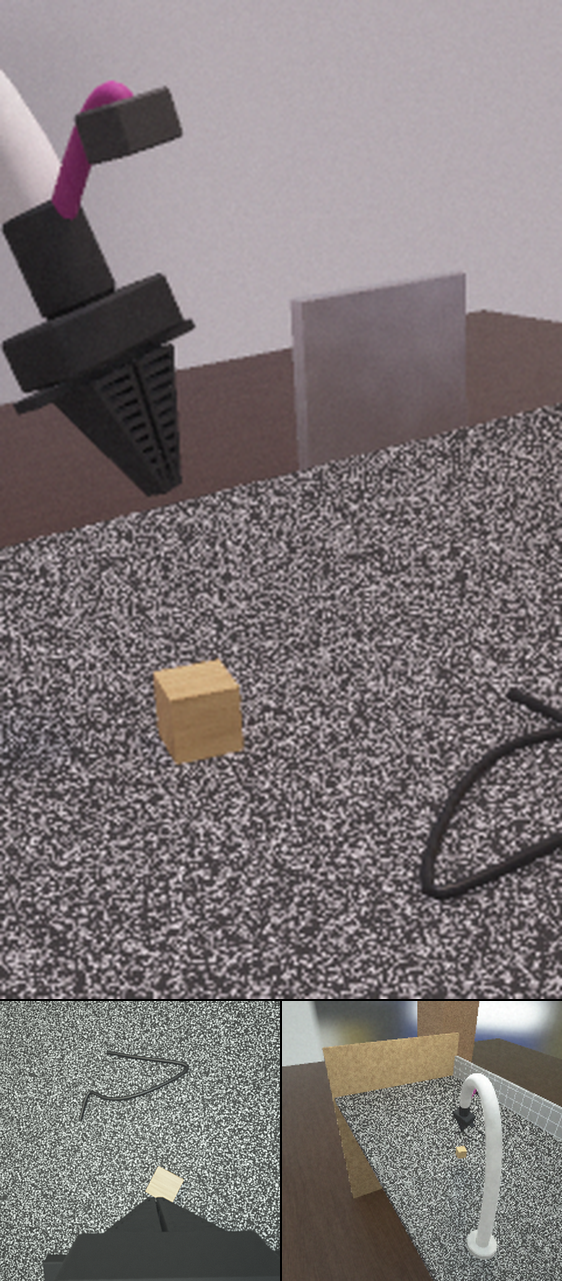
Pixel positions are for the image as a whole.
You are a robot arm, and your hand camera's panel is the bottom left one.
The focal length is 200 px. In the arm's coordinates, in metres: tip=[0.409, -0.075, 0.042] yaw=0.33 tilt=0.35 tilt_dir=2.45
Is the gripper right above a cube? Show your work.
Cube: pixel (164, 1184)
Going straight down, the gripper lands at: (165, 1193)
Gap right in the image ≈ 0.000 m
Gap up in the image ≈ 0.012 m
Image right, in the arm's axes = (cos(yaw), sin(yaw)) = (cos(0.33), sin(0.33)) = (0.946, 0.324)
Image up, in the arm's axes = (-sin(yaw), cos(yaw)) = (-0.324, 0.946)
Move = gap right * image right + gap up * image up = 0.000 * (0.946, 0.324) + 0.012 * (-0.324, 0.946) = (-0.004, 0.011) m
New position = tip + move = (0.409, -0.075) + (-0.004, 0.011) = (0.405, -0.064) m
Length of the move = sqrt((-0.004)^2 + 0.011^2) = 0.012 m
Lined up (within 0.02 m)? 0.012 < 0.02, so yes
